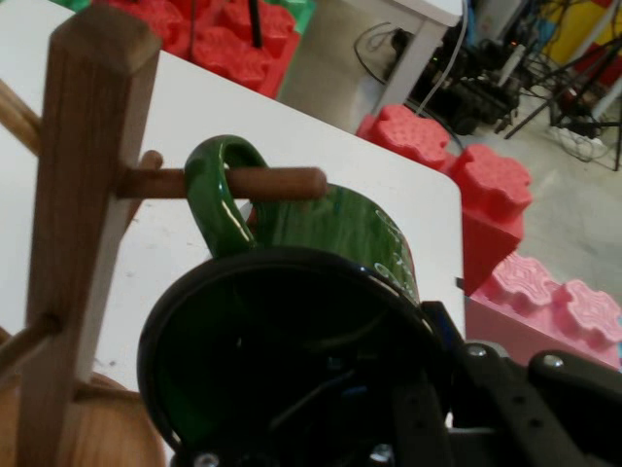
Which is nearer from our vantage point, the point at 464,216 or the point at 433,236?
the point at 433,236

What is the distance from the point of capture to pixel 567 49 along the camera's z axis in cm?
325.1

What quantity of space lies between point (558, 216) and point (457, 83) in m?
0.613

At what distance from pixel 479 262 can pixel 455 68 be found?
135.3 cm

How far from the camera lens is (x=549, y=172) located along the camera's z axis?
94.10 inches

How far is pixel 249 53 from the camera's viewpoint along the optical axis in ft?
3.137

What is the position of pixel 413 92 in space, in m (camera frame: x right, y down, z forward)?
(0.389, -0.536, 2.257)

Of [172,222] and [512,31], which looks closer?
[172,222]

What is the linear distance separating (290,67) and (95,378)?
6.101ft

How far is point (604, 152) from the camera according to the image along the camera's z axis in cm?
273.5

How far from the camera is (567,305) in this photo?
1.089 m

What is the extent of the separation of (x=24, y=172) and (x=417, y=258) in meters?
0.411

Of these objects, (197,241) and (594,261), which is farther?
(594,261)

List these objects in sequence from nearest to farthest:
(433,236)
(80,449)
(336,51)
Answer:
1. (80,449)
2. (433,236)
3. (336,51)

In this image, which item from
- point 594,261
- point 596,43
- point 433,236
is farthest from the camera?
point 596,43

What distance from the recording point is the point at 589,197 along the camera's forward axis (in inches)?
93.64

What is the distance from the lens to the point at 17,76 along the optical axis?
2.075 ft

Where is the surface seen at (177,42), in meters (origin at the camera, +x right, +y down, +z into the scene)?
(-0.220, -0.312, 0.969)

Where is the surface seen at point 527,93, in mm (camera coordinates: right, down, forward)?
(1024, -661, 2818)

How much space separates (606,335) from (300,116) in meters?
0.699

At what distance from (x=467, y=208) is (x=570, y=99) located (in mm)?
2099

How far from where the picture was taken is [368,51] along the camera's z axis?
97.16 inches

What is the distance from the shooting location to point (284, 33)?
3.439ft
